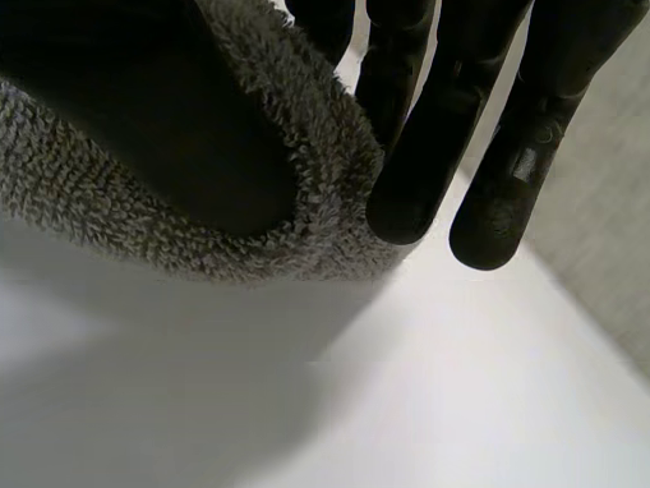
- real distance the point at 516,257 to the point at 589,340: 11.1cm.
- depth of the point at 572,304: 54.4cm.
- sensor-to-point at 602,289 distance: 55.5cm.
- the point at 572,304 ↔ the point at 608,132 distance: 18.8cm.
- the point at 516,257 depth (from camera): 54.3cm.
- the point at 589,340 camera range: 51.3cm.
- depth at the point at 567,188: 56.2cm.
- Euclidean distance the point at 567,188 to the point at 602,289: 11.9cm.
